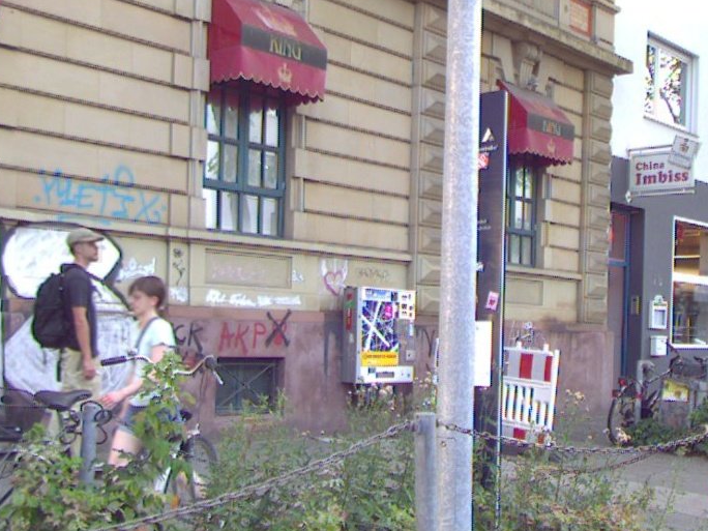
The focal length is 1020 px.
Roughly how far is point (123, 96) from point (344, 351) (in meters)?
3.53

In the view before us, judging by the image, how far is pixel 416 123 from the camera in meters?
12.2

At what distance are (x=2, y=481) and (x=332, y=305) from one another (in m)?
7.13

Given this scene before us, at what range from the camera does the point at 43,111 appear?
29.1 feet

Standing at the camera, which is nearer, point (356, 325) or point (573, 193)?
point (356, 325)

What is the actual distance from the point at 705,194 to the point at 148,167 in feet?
40.2

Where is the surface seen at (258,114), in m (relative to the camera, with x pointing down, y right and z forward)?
(-1.50, -0.99, 10.79)

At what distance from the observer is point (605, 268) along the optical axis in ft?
57.5

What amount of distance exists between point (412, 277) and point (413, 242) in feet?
1.35

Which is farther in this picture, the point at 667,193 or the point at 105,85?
the point at 667,193

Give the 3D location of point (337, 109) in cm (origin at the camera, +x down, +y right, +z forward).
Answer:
(-167, -17, 1155)

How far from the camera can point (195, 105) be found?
10.1m

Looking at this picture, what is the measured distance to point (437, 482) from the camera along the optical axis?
17.9 ft

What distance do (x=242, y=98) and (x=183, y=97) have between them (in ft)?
4.73

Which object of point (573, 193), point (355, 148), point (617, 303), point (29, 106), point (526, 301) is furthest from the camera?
point (617, 303)

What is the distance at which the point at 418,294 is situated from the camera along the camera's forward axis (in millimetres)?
12208

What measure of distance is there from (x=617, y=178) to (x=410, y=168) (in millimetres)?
5227

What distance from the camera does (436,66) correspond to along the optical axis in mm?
3712

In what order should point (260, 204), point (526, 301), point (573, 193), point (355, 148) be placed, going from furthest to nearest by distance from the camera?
point (573, 193) → point (526, 301) → point (355, 148) → point (260, 204)

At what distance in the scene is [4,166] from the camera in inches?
339

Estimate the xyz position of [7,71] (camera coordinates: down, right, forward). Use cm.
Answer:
(-153, -285, 868)

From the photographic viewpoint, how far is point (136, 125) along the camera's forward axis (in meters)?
9.55
